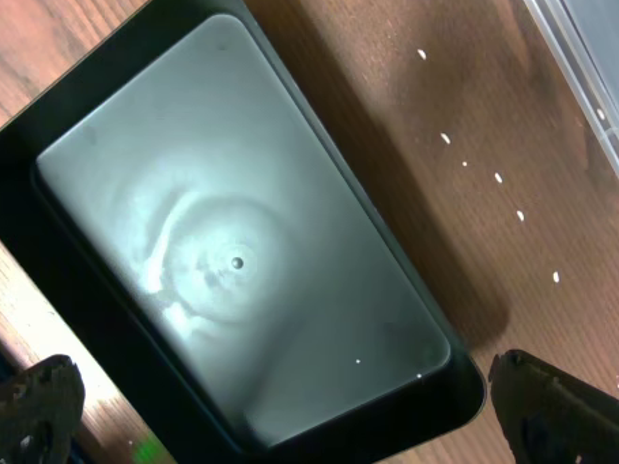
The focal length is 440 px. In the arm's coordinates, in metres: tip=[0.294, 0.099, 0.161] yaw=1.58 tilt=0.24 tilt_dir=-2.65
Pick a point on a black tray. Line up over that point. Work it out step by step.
Black tray: pixel (168, 196)
Going straight down, the gripper lands at: (313, 207)
Offset right in the image ≈ -0.089 m
Offset up in the image ≈ 0.003 m
Image right, in the arm's axes = (cos(yaw), sin(yaw)) = (cos(1.58), sin(1.58)) = (-0.009, 1.000)
Image up, in the arm's axes = (-sin(yaw), cos(yaw)) = (-1.000, -0.009)
Move = offset right × image right + offset up × image up = -0.089 × (-0.009, 1.000) + 0.003 × (-1.000, -0.009) = (-0.002, -0.089) m
Goal = tip + move = (0.294, 0.099) + (-0.002, -0.089) = (0.292, 0.010) m
Length of the move = √((-0.002)² + (-0.089)²) = 0.089 m
Lined up to begin with (within 0.02 m)? 0.089 ≥ 0.02, so no
